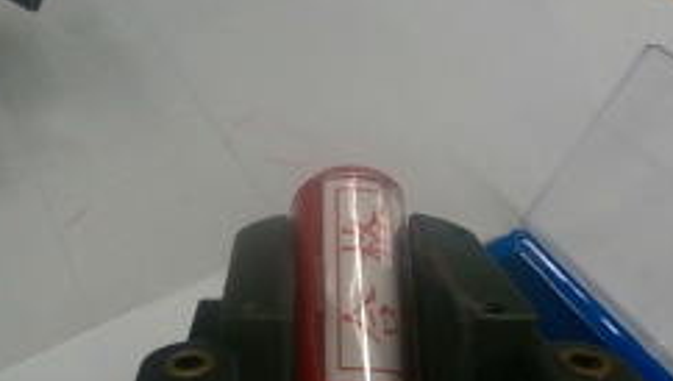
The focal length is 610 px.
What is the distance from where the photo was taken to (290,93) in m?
0.335

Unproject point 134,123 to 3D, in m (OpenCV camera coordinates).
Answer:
(-0.107, -0.035, 0.318)

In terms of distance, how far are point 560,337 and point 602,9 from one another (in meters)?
0.252

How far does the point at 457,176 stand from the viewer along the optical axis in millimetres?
295

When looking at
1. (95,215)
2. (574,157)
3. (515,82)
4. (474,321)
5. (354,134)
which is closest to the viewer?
(474,321)

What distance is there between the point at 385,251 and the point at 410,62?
0.903 feet

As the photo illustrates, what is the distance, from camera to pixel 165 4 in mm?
394

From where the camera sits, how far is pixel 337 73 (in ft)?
1.140

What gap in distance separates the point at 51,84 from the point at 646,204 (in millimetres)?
310

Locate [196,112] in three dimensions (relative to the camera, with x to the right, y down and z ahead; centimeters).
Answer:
(-7.6, -4.2, 32.4)

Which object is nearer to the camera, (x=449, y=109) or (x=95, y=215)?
(x=95, y=215)

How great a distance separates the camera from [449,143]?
311mm

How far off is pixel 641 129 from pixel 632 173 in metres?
0.024

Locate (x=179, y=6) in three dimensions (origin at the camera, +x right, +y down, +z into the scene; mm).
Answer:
(-101, -118, 391)

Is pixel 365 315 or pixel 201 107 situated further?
pixel 201 107

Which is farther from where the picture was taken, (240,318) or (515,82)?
(515,82)

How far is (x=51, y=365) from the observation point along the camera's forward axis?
222mm

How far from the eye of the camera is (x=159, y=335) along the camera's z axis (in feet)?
0.762

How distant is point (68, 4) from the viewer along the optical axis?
39.3 centimetres

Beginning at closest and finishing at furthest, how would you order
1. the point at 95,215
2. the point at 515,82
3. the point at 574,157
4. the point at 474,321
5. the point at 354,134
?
the point at 474,321 → the point at 574,157 → the point at 95,215 → the point at 354,134 → the point at 515,82

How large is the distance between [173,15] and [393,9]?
13.8 cm

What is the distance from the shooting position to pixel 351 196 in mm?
98

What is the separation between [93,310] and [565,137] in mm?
241
